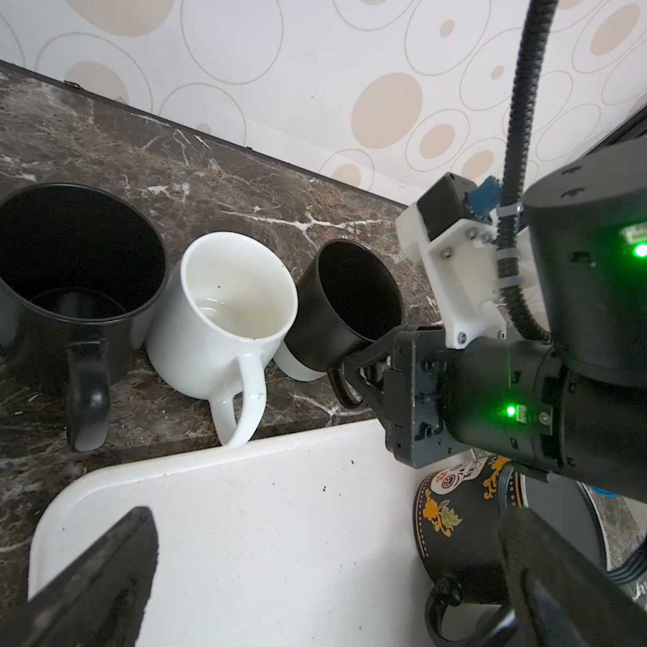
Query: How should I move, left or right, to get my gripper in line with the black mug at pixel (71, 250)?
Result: left
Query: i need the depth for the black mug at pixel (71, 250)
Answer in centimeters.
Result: 22.5 centimetres
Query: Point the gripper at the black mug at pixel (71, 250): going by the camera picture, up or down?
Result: up
